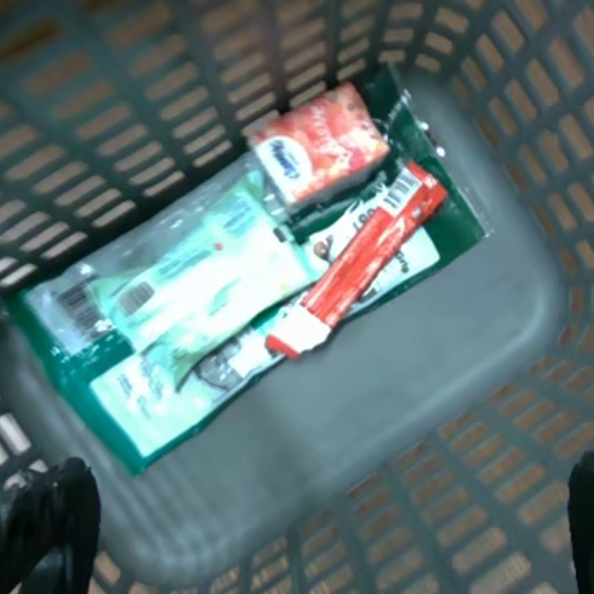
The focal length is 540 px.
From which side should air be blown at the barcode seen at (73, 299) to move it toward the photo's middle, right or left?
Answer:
left
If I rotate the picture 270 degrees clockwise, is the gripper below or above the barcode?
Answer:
above
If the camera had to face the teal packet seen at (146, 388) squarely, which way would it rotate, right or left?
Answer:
left
